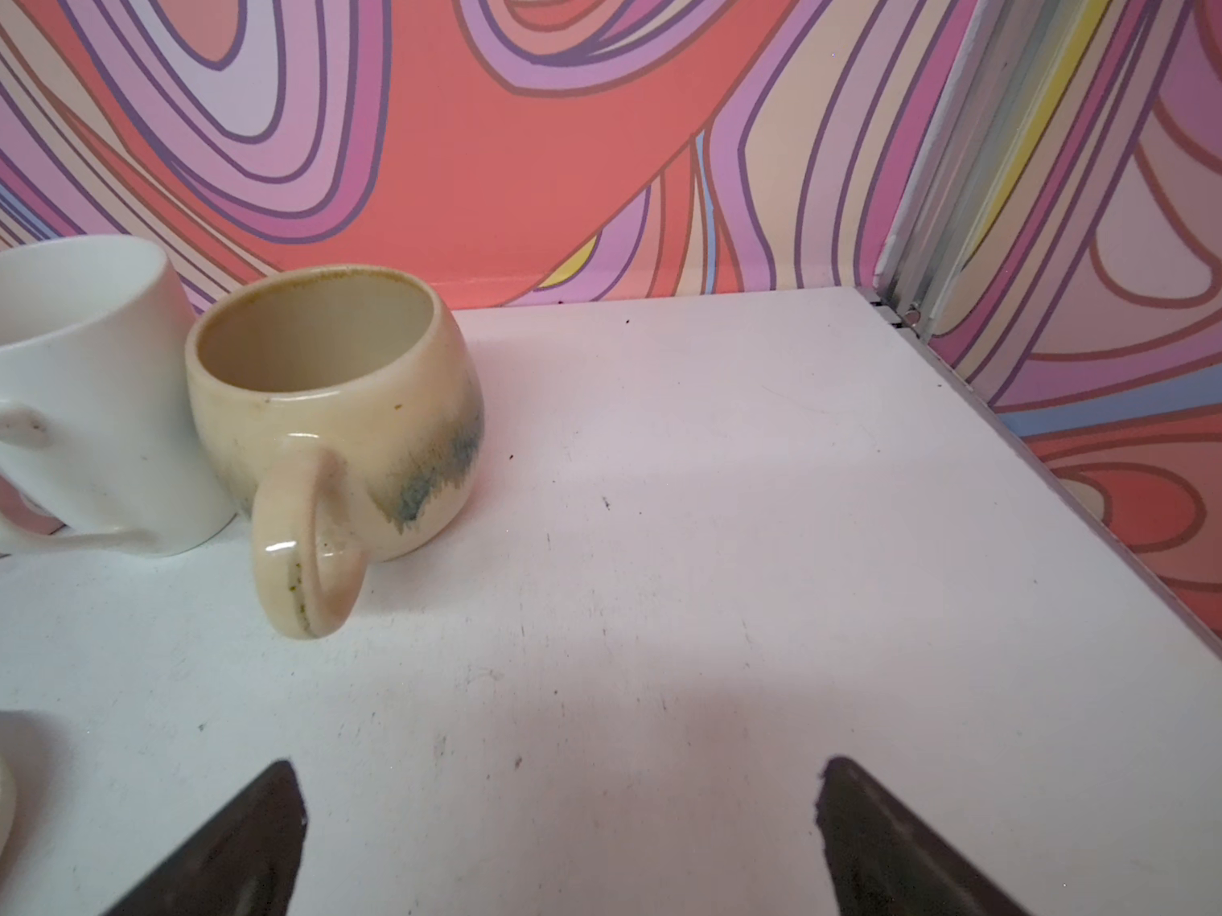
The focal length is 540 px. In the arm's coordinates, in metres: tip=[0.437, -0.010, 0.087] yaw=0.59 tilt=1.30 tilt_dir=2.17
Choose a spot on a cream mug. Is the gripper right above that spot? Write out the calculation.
Cream mug: at (338, 407)
Where the gripper would land: (553, 903)
Gap right in the image: about -0.060 m
Gap up in the image: about 0.098 m
Image right, in the arm's axes = (cos(yaw), sin(yaw)) = (cos(0.59), sin(0.59)) = (0.831, 0.556)
Image up, in the arm's axes = (-sin(yaw), cos(yaw)) = (-0.556, 0.831)
Move = gap right * image right + gap up * image up = -0.060 * (0.831, 0.556) + 0.098 * (-0.556, 0.831) = (-0.104, 0.048) m
New position = tip + move = (0.437, -0.010) + (-0.104, 0.048) = (0.333, 0.038) m
Distance to move = sqrt((-0.104)^2 + 0.048^2) = 0.115 m
Lined up (within 0.02 m)? 0.115 >= 0.02, so no
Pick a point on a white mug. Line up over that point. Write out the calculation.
White mug: at (38, 343)
Where the gripper would land: (553, 903)
Gap right in the image: about -0.143 m
Gap up in the image: about 0.105 m
Image right, in the arm's axes = (cos(yaw), sin(yaw)) = (cos(0.59), sin(0.59)) = (0.831, 0.556)
Image up, in the arm's axes = (-sin(yaw), cos(yaw)) = (-0.556, 0.831)
Move = gap right * image right + gap up * image up = -0.143 * (0.831, 0.556) + 0.105 * (-0.556, 0.831) = (-0.177, 0.008) m
New position = tip + move = (0.437, -0.010) + (-0.177, 0.008) = (0.260, -0.002) m
Distance to move = sqrt((-0.177)^2 + 0.008^2) = 0.177 m
Lined up before moving (within 0.02 m)? 0.177 >= 0.02, so no
